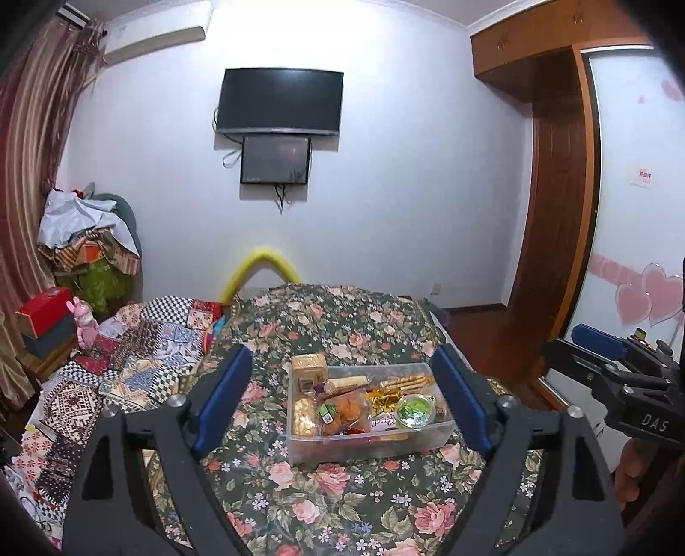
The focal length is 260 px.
distance camera to the patchwork quilt at (128, 367) = 59.8 cm.
relative depth the spot at pixel (305, 102) wrt the spot at pixel (301, 329) = 56.6 cm.
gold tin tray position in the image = No gold tin tray in this image.
orange packet pixel = (348, 408)
wardrobe in view = YES.
